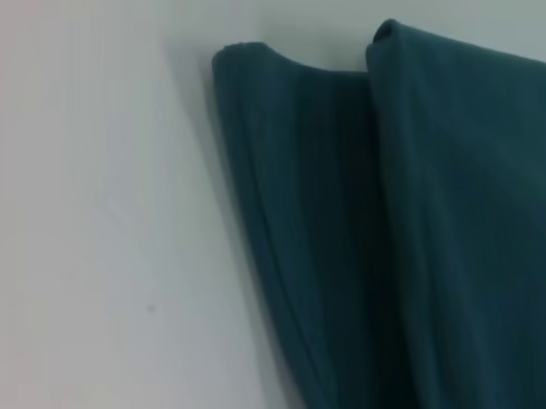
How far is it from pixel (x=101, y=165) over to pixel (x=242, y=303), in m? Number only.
0.05
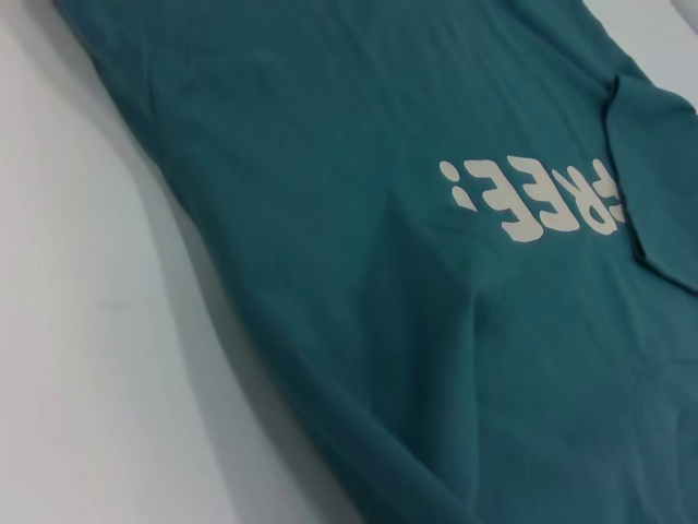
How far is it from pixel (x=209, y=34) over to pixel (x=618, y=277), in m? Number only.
0.25
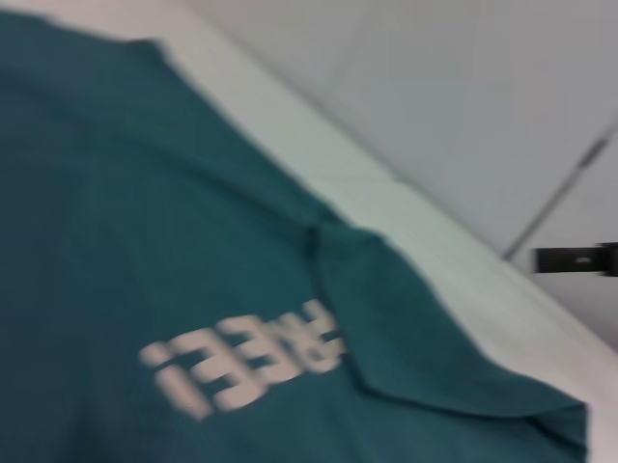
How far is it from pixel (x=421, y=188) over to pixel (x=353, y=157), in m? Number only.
0.12
